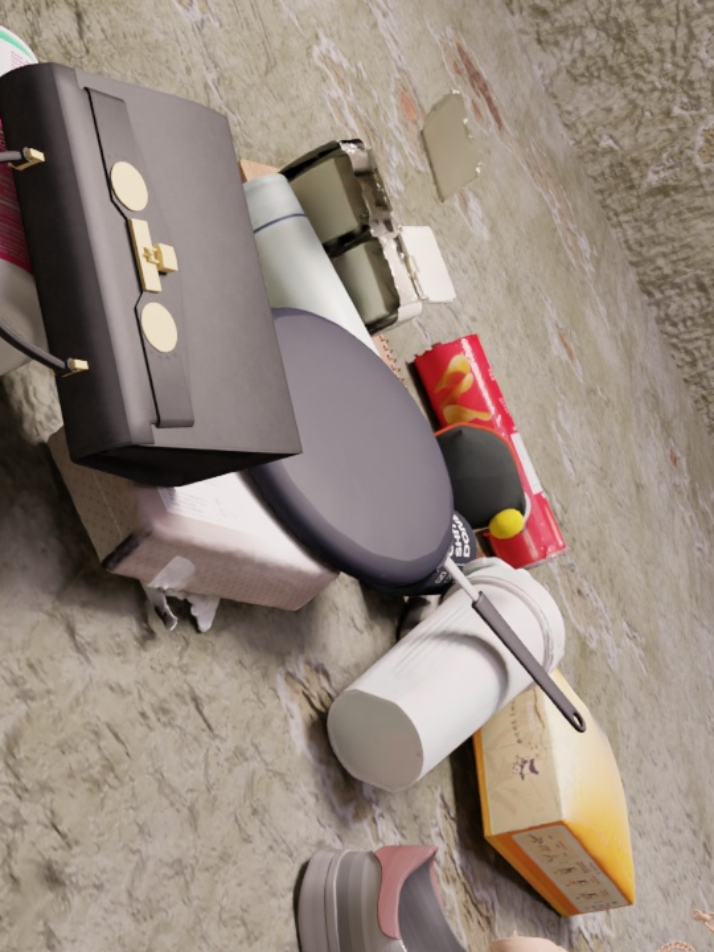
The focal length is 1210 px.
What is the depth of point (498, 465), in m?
1.143
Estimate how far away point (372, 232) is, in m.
0.855
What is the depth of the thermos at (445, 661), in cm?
83.9
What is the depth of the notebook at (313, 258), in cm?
102.3
